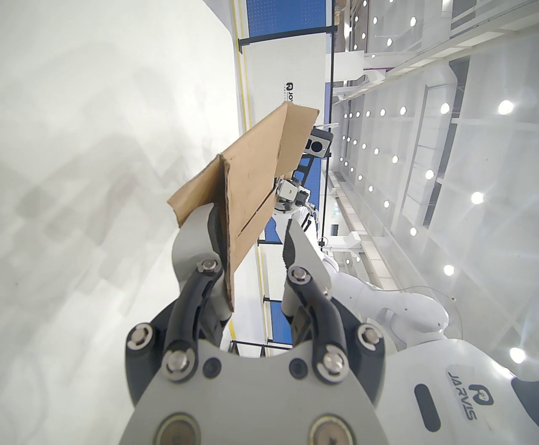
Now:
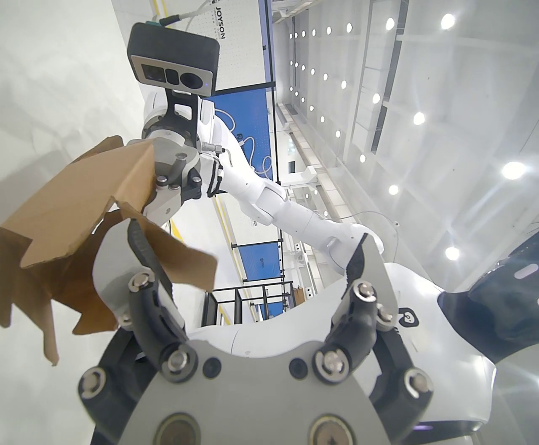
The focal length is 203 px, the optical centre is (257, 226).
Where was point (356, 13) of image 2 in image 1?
[410, 98]
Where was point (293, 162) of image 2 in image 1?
[336, 226]
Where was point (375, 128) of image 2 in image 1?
[428, 203]
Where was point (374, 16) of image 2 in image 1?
[429, 101]
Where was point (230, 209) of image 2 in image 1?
[270, 260]
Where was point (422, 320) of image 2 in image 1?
[496, 400]
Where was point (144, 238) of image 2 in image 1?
moved
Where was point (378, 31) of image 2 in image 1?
[433, 114]
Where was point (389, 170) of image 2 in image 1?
[444, 246]
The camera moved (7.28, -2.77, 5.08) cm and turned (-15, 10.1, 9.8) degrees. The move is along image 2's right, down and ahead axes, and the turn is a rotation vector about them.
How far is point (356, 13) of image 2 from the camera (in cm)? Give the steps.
Same point in image 1: (410, 98)
Lens distortion: too large to triangulate
Depth by eye ≈ 401.5 cm
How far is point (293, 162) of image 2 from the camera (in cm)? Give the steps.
Same point in image 1: (336, 226)
Lens distortion: small
Corrected for the turn = (336, 226) rotated by (15, -10.1, -9.8) degrees = (294, 163)
Parallax in x = 294 − 293 = 1 px, too small to triangulate
Depth by eye ≈ 672.9 cm
